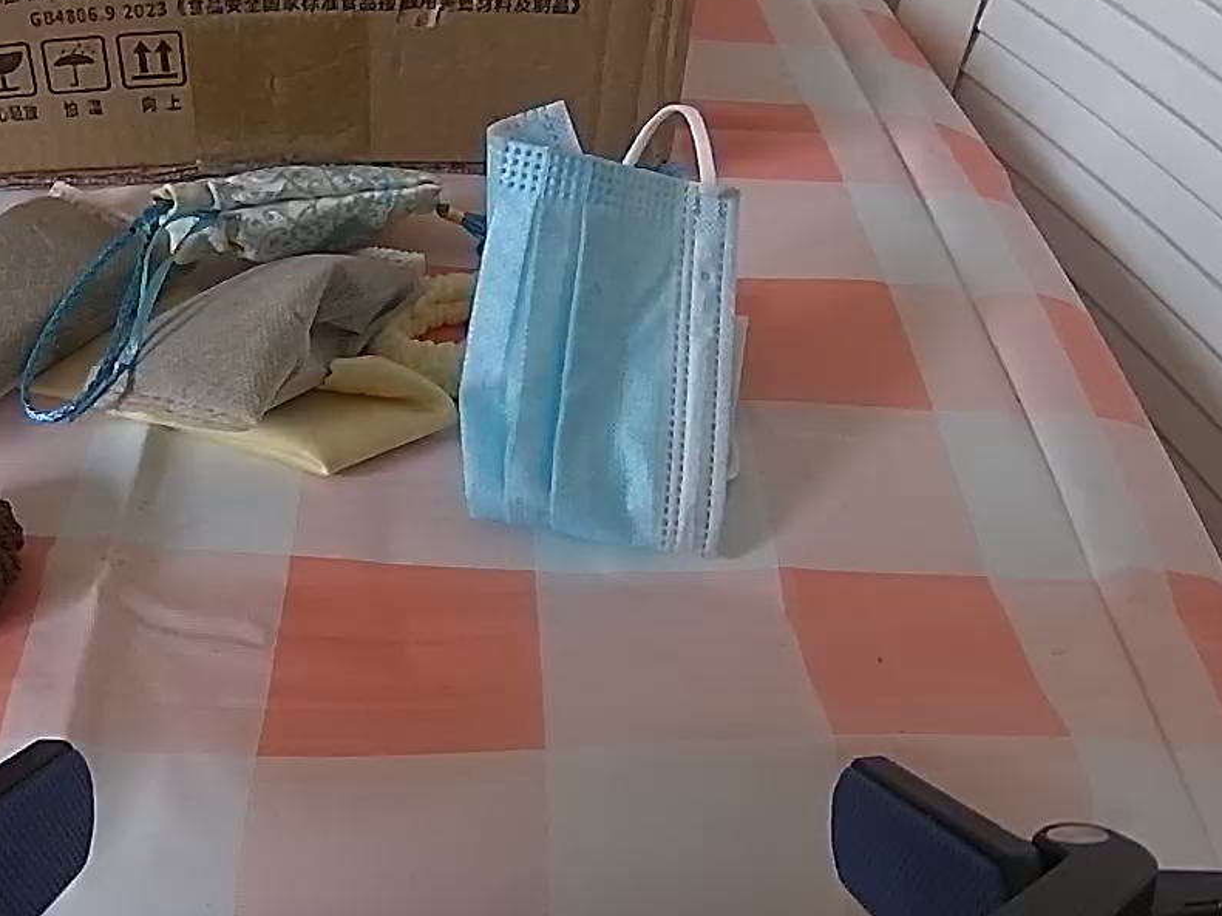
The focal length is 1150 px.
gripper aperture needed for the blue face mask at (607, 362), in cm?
6.4 cm
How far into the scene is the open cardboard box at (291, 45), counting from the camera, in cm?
32.6 cm
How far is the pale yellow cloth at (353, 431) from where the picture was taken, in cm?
27.5 cm
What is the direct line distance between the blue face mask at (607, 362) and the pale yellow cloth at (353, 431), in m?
0.063 m
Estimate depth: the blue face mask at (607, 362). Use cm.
25.9 cm
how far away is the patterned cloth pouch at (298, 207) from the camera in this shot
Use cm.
30.2 cm
